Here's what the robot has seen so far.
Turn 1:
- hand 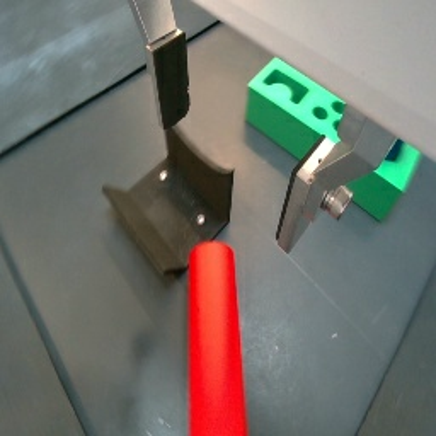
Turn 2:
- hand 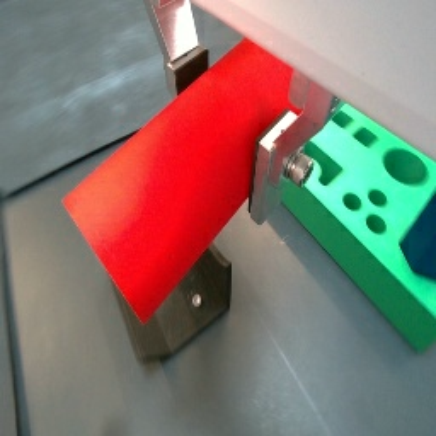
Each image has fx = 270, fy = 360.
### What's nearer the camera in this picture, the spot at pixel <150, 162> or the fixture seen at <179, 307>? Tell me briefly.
Looks like the spot at pixel <150, 162>.

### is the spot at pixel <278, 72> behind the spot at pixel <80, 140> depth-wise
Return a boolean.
false

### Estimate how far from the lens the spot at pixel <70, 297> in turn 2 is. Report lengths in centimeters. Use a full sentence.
The camera is 32.2 centimetres from the spot at pixel <70, 297> in turn 2.

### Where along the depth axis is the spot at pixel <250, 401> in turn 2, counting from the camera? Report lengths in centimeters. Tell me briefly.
Looks like 26.2 centimetres.

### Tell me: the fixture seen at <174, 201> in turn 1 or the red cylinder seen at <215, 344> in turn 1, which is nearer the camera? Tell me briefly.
That's the red cylinder.

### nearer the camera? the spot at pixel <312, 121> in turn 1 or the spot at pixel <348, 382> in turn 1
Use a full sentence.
The closer one is the spot at pixel <348, 382> in turn 1.

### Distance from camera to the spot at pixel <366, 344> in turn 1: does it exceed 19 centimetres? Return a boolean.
true

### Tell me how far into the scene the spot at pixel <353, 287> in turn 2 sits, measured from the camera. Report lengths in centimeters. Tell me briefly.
Maybe 31.5 centimetres.

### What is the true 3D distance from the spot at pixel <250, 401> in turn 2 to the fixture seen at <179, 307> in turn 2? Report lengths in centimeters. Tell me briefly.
Best guess: 10.5 centimetres.

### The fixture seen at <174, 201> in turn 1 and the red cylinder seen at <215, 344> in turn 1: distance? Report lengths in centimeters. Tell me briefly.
Looks like 16.3 centimetres.

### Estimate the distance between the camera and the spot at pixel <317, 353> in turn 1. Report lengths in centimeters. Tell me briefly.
The depth is 27.7 centimetres.

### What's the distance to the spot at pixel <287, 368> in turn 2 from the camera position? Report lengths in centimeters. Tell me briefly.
About 27.5 centimetres from the camera.

